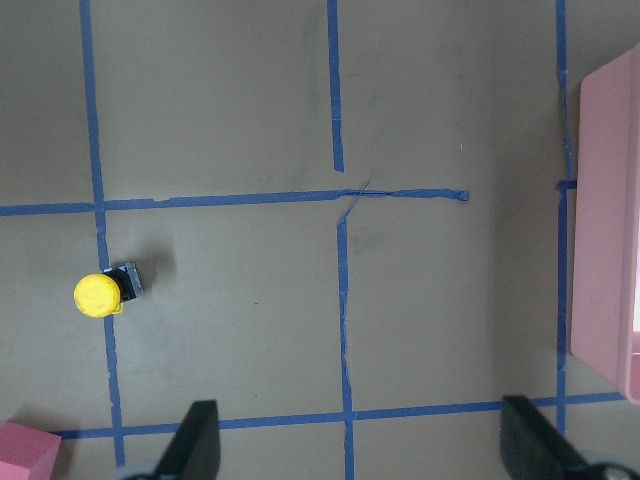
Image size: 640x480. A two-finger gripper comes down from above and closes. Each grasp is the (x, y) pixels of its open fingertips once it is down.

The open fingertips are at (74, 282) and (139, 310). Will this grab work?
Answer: Yes

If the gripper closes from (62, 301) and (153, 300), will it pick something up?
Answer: Yes

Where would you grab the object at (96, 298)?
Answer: [[92, 262], [123, 321]]

